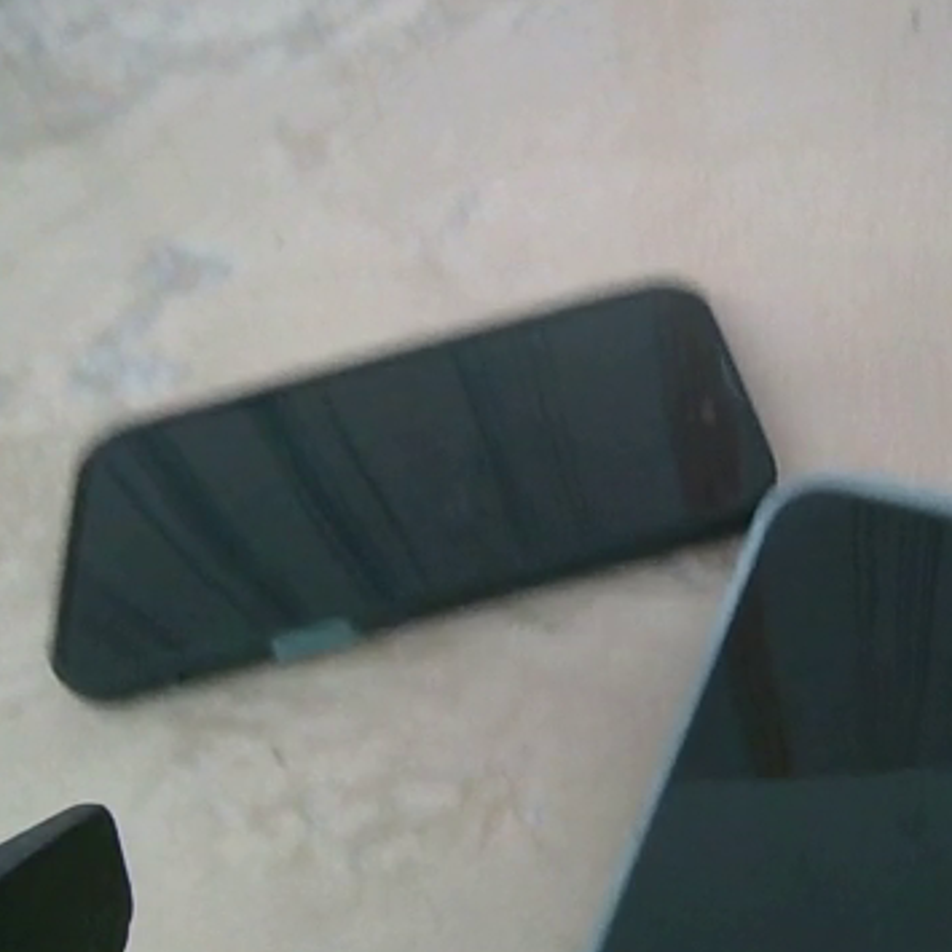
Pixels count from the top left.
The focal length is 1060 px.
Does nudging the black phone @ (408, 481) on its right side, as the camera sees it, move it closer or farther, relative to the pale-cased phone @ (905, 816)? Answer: farther
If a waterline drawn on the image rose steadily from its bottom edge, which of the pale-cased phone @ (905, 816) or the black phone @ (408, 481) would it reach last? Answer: the black phone
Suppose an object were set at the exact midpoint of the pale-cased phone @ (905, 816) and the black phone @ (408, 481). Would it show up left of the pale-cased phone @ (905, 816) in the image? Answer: yes
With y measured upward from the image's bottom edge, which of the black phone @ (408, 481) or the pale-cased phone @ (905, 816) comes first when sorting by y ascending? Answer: the pale-cased phone
